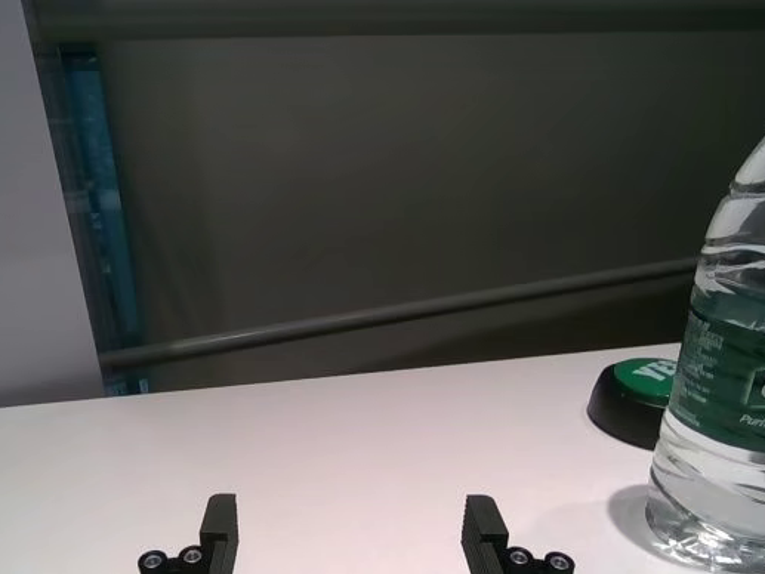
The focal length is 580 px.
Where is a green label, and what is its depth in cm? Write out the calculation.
Pixel: (734, 392)
Edges: (729, 443), (756, 332)
Span in the image = √((756 − 729)² + (443 − 332)²) = 114 px
True span ≈ 4.9 cm
Depth = focal length × true span ÷ span in the image = 580 × 4.9 ÷ 114 = 24.9 cm
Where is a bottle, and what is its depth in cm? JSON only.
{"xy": [721, 514], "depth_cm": 25.3}
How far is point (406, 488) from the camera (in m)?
0.350
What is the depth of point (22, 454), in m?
0.411
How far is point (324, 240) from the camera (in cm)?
91.4
